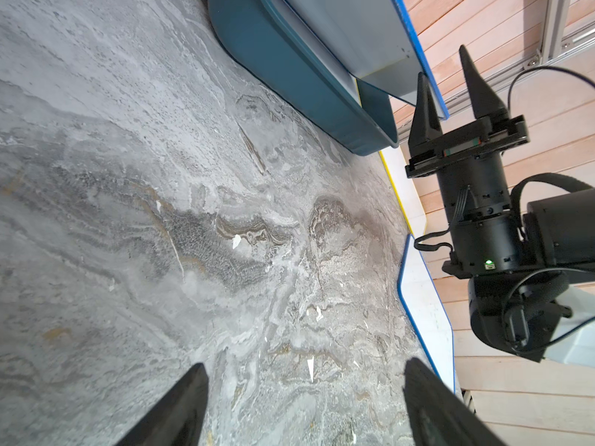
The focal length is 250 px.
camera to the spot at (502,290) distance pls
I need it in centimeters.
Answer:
around 21.9 centimeters
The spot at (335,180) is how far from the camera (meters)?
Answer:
around 0.368 meters
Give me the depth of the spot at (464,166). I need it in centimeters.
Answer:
around 21.6 centimeters
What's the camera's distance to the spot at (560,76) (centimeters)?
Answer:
around 59.0 centimeters
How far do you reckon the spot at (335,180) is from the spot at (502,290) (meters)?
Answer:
around 0.230 meters
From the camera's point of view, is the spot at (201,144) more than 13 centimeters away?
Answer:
yes
